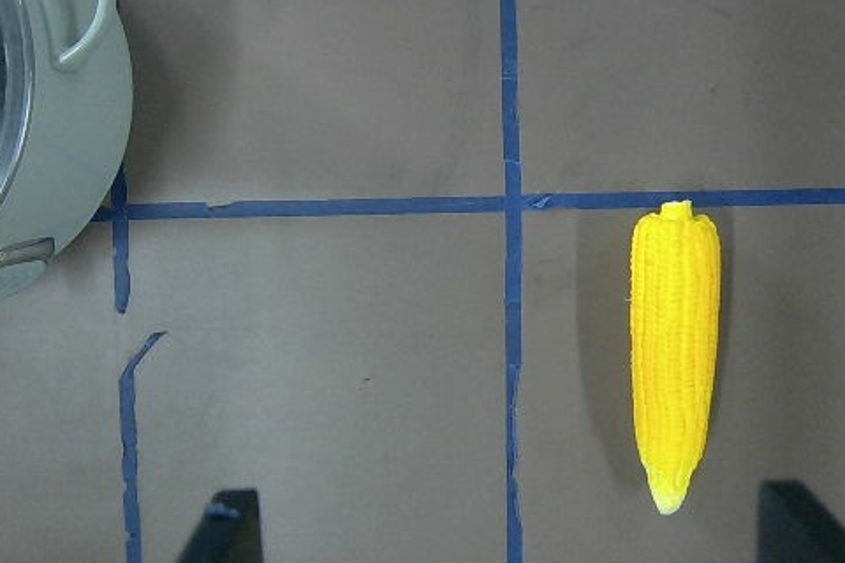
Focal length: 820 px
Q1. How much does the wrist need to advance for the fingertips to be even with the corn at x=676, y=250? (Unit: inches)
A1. 12.0

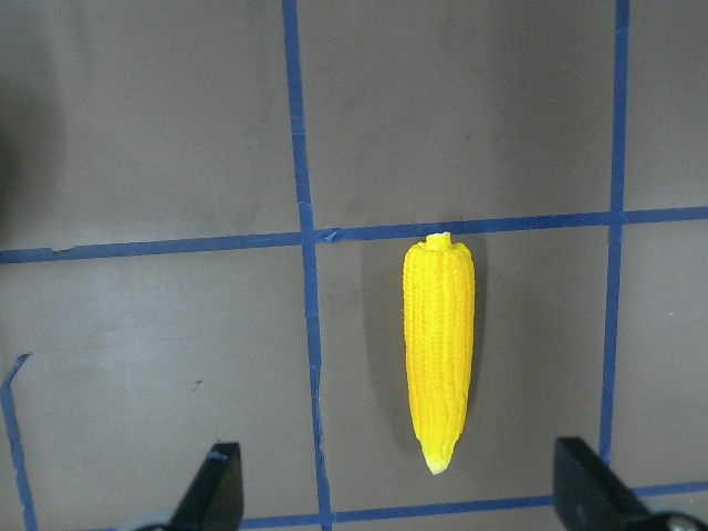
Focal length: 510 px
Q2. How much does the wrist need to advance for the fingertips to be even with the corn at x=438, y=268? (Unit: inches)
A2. 7.6

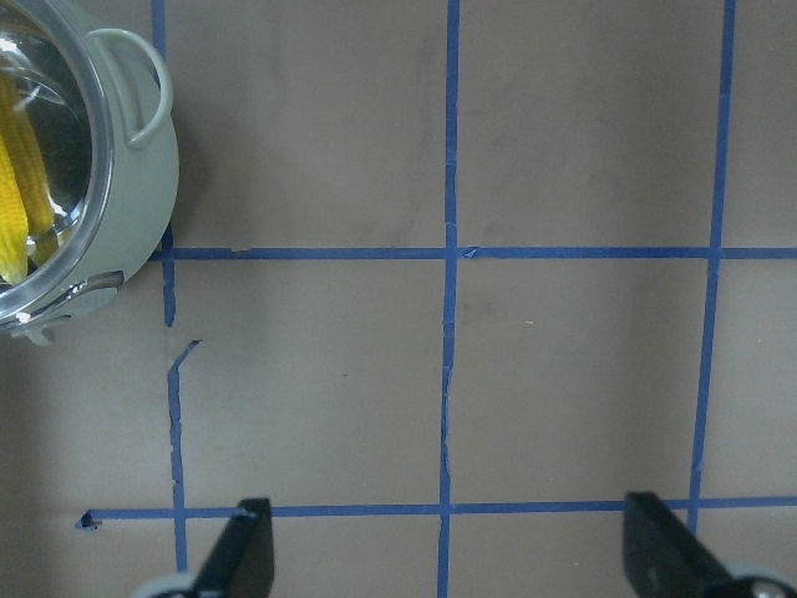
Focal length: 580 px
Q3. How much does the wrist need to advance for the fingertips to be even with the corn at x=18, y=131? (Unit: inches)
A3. 10.9

